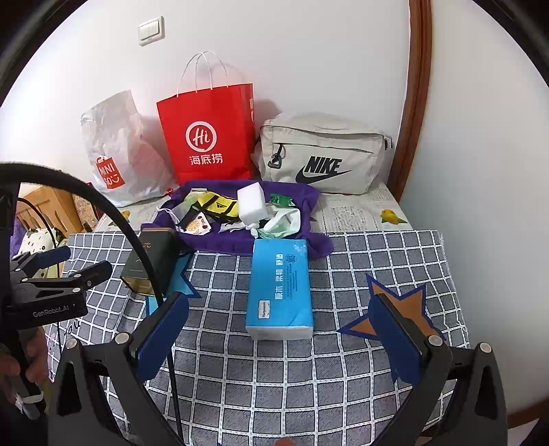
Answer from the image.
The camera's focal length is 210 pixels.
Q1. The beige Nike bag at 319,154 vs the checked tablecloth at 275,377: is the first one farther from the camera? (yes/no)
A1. Yes

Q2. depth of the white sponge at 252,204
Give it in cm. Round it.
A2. 40 centimetres

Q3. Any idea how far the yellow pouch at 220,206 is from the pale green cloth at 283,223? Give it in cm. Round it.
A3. 16 centimetres

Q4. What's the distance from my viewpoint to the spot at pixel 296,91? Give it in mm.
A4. 512 millimetres

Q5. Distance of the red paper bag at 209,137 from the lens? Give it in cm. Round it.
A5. 47 centimetres

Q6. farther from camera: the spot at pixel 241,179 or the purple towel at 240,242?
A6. The spot at pixel 241,179

